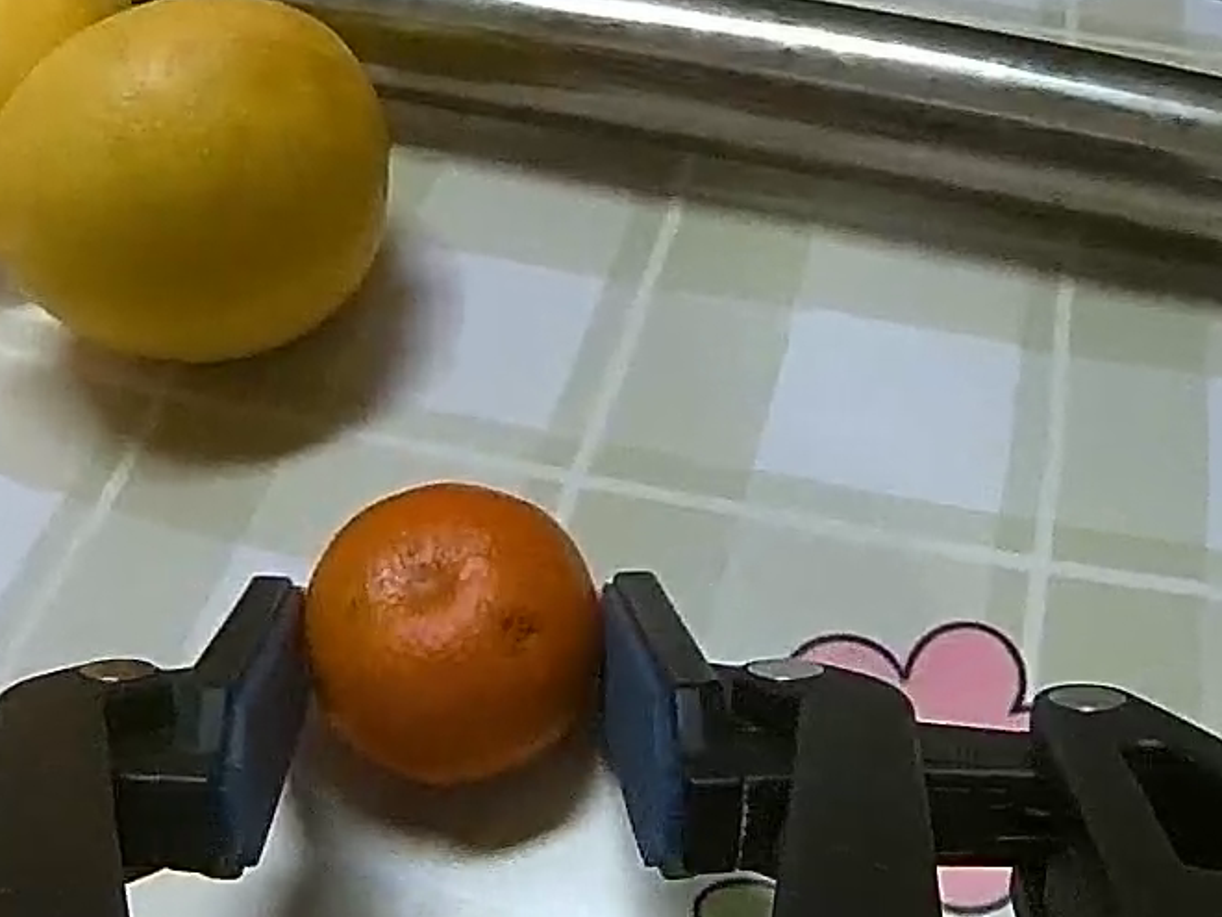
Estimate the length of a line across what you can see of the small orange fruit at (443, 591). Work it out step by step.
Physical size ≈ 3.2 cm
Edges: (417, 488), (490, 777)
Size in pixels = √((490 − 417)² + (777 − 488)²) = 298 px
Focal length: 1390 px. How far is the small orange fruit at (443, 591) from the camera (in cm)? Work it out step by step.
Depth = focal length × physical size ÷ size in pixels = 1390 × 3.2 ÷ 298 = 14.9 cm
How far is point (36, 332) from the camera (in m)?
0.227
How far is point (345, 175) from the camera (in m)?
0.194
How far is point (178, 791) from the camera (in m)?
0.097
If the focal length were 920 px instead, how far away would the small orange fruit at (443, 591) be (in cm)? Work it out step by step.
Depth = focal length × physical size ÷ size in pixels = 920 × 3.2 ÷ 298 = 9.9 cm
